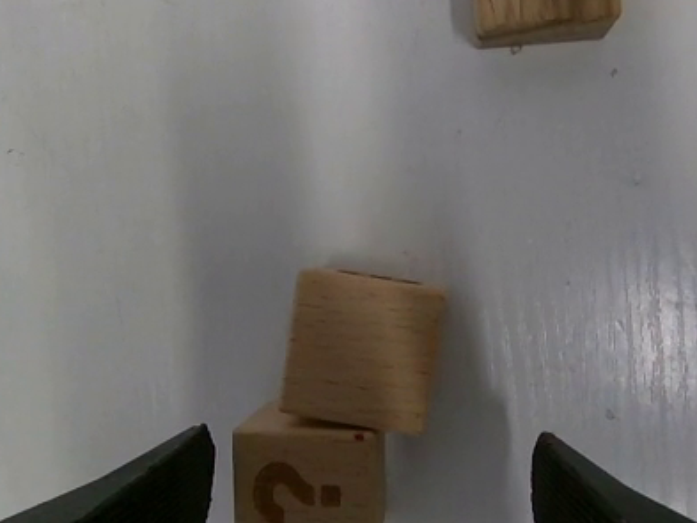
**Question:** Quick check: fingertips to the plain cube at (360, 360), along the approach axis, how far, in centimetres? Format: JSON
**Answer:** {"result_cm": 0.9}

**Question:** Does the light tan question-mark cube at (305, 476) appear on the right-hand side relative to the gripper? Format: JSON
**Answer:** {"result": false}

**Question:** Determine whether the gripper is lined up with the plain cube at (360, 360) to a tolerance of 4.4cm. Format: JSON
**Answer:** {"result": true}

